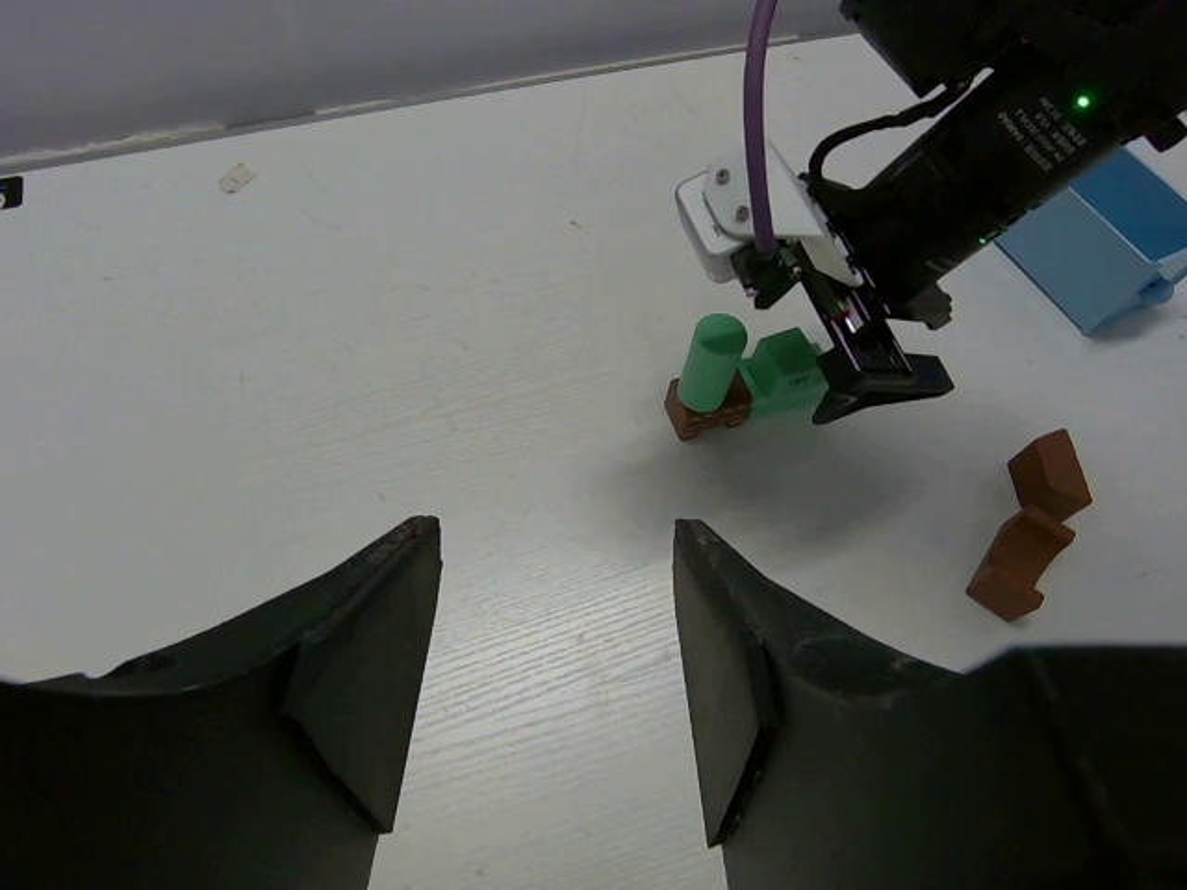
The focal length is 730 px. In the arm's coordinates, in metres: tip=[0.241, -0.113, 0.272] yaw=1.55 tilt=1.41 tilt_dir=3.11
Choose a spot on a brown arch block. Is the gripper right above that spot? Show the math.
Brown arch block: pixel (1032, 538)
Spot straight below the gripper: (529, 739)
Offset right in the image ≈ 0.290 m
Offset up in the image ≈ 0.111 m
Image right, in the arm's axes = (cos(yaw), sin(yaw)) = (cos(1.55), sin(1.55)) = (0.021, 1.000)
Image up, in the arm's axes = (-sin(yaw), cos(yaw)) = (-1.000, 0.021)
Move = offset right × image right + offset up × image up = 0.290 × (0.021, 1.000) + 0.111 × (-1.000, 0.021) = (-0.105, 0.292) m
Goal = tip + move = (0.241, -0.113) + (-0.105, 0.292) = (0.136, 0.179) m
Length of the move = √((-0.105)² + 0.292²) = 0.310 m
Lined up (within 0.02 m)? 0.310 ≥ 0.02, so no
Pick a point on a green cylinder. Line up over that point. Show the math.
Green cylinder: pixel (718, 338)
Spot straight below the gripper: (529, 739)
Offset right in the image ≈ 0.093 m
Offset up in the image ≈ 0.193 m
Image right, in the arm's axes = (cos(yaw), sin(yaw)) = (cos(1.55), sin(1.55)) = (0.021, 1.000)
Image up, in the arm's axes = (-sin(yaw), cos(yaw)) = (-1.000, 0.021)
Move = offset right × image right + offset up × image up = 0.093 × (0.021, 1.000) + 0.193 × (-1.000, 0.021) = (-0.191, 0.097) m
Goal = tip + move = (0.241, -0.113) + (-0.191, 0.097) = (0.050, -0.016) m
Length of the move = √((-0.191)² + 0.097²) = 0.214 m
Lined up already (within 0.02 m)? 0.214 ≥ 0.02, so no
